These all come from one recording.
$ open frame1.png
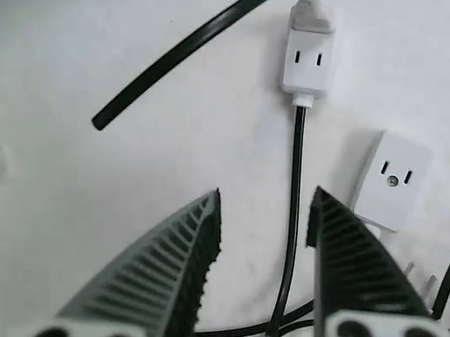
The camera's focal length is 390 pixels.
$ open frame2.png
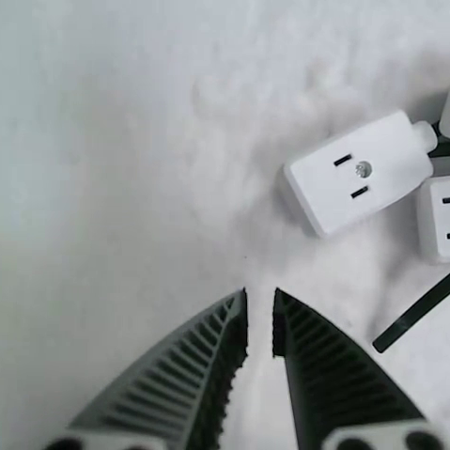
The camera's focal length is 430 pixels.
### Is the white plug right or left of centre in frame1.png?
Right.

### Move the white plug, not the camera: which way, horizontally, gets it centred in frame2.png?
Left.

